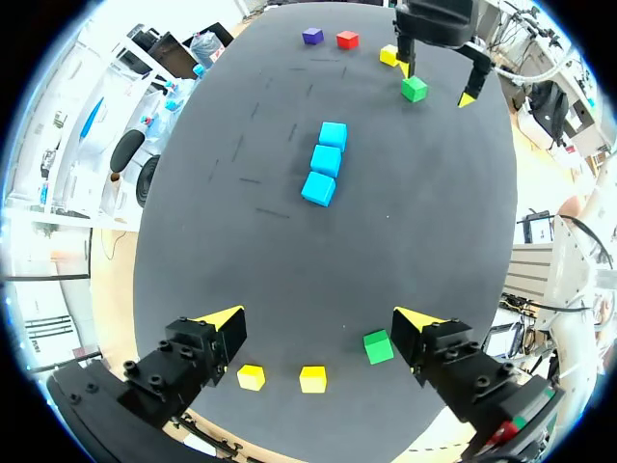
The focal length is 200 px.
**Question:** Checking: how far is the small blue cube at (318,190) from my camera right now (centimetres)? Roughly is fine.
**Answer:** about 23 centimetres

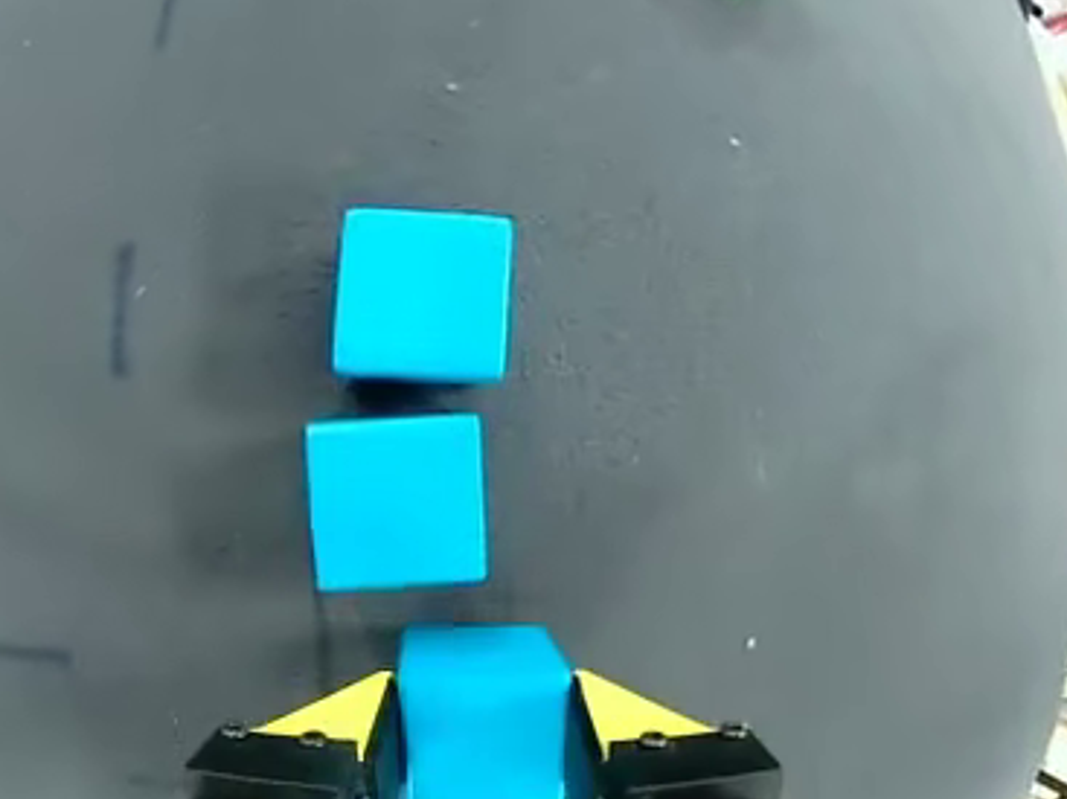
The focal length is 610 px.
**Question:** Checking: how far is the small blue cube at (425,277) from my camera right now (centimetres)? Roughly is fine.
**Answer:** about 10 centimetres

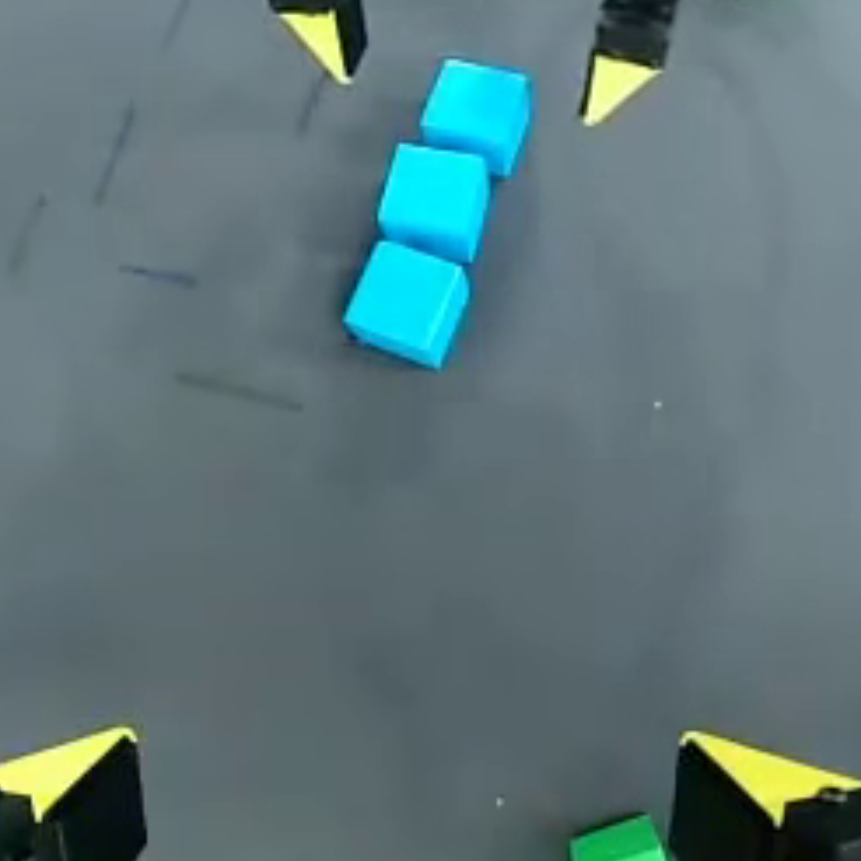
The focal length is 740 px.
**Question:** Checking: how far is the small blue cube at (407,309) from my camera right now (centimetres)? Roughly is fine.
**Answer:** about 23 centimetres

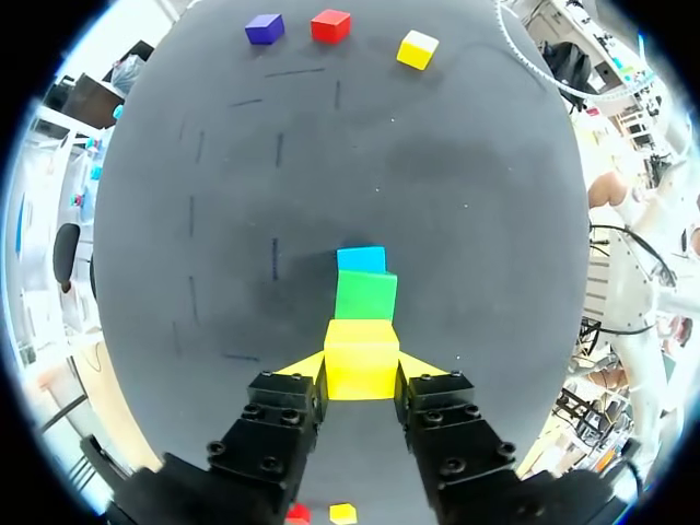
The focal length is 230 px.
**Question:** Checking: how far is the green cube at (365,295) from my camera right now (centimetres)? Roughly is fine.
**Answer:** about 12 centimetres

